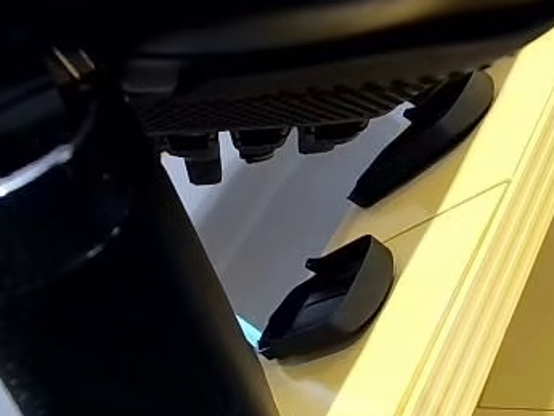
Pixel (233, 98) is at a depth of 6.5cm.
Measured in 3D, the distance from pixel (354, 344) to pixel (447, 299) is 11.6cm.
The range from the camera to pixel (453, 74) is 6.9cm.
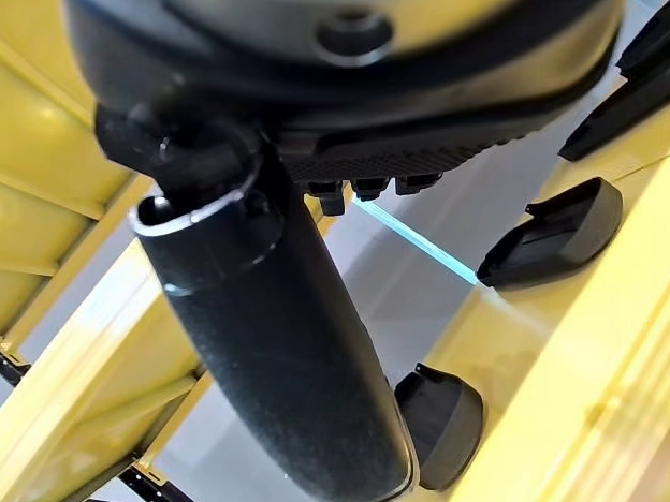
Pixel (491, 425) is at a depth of 34.2cm.
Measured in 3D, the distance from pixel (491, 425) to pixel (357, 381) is 35.9cm.
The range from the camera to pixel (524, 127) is 6.1cm.
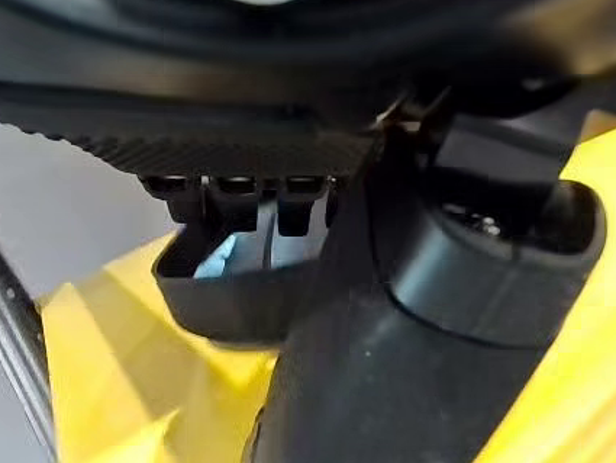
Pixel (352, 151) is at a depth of 7.6cm.
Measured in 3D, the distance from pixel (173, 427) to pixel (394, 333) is 9.3cm.
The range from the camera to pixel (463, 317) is 6.3cm.
